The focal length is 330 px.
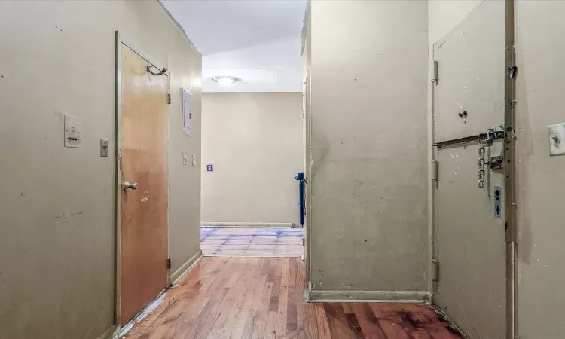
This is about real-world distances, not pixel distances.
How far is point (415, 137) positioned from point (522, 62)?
103 centimetres

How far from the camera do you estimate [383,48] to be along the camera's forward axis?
2453 mm

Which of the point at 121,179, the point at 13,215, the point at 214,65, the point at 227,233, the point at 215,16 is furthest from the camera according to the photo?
the point at 227,233

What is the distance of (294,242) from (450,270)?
267 centimetres

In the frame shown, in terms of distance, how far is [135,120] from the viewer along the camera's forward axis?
2.25 m

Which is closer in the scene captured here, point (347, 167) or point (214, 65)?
point (347, 167)

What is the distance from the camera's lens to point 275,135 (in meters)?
5.98

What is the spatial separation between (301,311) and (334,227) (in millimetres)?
630

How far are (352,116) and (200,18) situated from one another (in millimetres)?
1673

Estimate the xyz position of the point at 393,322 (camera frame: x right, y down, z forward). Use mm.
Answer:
(718, 985, 2133)

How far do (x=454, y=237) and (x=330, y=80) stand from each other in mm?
1362

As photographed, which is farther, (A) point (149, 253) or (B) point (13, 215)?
(A) point (149, 253)

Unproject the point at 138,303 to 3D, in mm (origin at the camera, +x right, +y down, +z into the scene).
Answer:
(-989, 917, 2264)

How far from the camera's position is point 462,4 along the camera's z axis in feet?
6.40

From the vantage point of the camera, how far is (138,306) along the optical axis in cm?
227

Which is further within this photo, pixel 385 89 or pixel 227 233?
pixel 227 233

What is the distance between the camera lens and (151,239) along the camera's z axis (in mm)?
2486

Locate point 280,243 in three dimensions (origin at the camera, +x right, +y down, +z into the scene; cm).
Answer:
(-3, 102, 452)

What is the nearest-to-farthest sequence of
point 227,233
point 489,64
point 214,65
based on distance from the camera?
point 489,64 → point 214,65 → point 227,233

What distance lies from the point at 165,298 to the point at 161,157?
3.63ft

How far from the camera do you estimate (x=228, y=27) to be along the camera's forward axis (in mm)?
3195

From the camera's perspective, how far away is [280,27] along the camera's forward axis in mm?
3225

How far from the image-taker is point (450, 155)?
6.88ft
